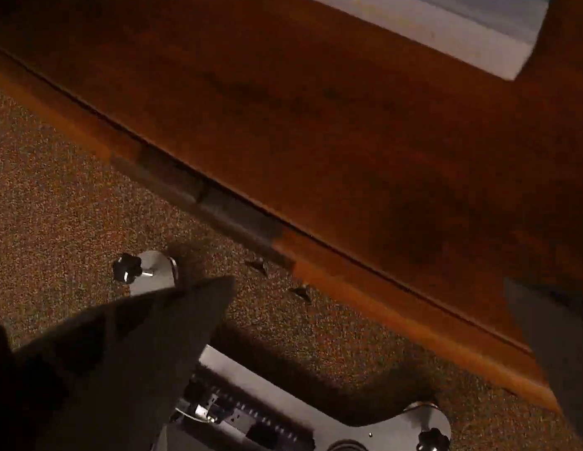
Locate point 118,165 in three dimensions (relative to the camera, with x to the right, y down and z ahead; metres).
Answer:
(-0.099, -0.033, 0.236)

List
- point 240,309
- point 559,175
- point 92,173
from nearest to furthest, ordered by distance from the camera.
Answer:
1. point 559,175
2. point 240,309
3. point 92,173

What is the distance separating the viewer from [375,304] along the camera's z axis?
0.649 feet

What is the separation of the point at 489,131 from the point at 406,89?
0.050m

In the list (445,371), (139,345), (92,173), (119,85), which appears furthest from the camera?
(92,173)

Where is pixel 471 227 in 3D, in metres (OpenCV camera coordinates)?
(0.086, 0.003, 0.186)

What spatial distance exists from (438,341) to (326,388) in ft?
2.559

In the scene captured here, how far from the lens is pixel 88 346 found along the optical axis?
7.7 centimetres

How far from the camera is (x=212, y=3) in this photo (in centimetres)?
23.2

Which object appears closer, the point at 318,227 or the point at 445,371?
the point at 318,227

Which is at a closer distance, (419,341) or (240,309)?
(419,341)

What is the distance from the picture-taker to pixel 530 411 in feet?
2.714

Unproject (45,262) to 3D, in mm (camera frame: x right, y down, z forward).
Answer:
(-631, 101, 1072)

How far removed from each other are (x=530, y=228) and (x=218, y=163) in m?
0.161

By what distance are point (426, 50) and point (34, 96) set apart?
0.236 meters

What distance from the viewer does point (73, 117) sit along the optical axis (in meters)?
0.237

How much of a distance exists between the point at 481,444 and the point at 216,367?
59.2 centimetres

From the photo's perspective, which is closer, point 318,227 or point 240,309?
point 318,227

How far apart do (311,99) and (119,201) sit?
3.179 ft

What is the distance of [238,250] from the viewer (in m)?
0.999

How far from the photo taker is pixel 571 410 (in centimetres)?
7.6

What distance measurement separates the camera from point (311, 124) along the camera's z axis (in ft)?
0.683

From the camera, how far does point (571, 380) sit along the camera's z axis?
0.250 feet
